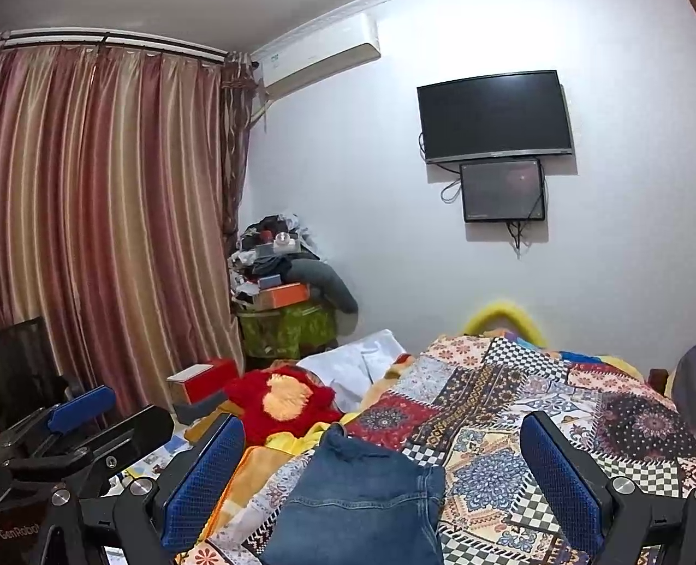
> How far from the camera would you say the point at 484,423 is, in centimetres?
54.6 cm
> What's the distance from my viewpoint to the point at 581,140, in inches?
47.3 in
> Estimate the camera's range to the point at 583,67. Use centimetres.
109.6 cm
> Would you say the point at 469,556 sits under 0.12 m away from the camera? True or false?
false
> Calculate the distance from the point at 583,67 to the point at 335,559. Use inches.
78.2 in
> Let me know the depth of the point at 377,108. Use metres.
1.753 m
